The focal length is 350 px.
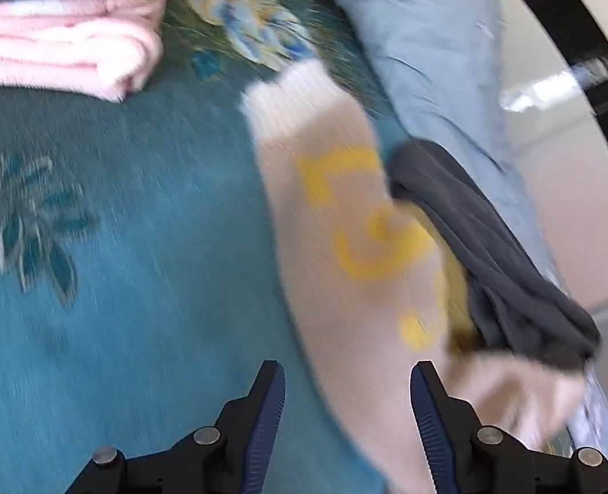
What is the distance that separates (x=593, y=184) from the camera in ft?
4.048

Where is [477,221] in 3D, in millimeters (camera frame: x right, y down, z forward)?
(182, -30, 338)

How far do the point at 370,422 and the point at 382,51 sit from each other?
541mm

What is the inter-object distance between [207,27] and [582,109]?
5.390ft

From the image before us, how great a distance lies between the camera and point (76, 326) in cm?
11.9

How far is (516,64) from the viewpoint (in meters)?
1.215

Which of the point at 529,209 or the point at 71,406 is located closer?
the point at 71,406

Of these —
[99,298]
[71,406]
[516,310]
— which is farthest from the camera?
[516,310]

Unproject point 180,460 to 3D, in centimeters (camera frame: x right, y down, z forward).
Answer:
(-2.9, 4.6, 6.4)

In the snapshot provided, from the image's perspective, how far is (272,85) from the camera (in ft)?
0.770

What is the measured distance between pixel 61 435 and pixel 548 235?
1.905 m

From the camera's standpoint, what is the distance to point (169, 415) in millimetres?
129

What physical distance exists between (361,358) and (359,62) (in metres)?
0.510

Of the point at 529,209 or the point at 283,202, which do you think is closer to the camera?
the point at 283,202

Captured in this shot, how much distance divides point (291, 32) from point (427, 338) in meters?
0.401

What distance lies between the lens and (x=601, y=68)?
114.1 centimetres

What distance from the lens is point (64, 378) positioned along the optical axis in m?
0.106

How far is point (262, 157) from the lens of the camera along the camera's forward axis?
23.4 cm

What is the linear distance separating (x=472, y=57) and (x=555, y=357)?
20.76 inches

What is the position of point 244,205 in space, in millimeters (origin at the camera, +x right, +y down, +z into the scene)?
(-37, -26, 217)

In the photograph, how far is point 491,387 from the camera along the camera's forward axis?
0.711 feet

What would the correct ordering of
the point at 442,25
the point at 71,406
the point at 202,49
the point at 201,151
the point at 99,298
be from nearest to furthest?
the point at 71,406
the point at 99,298
the point at 201,151
the point at 202,49
the point at 442,25

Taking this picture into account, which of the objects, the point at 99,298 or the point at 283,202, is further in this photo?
the point at 283,202
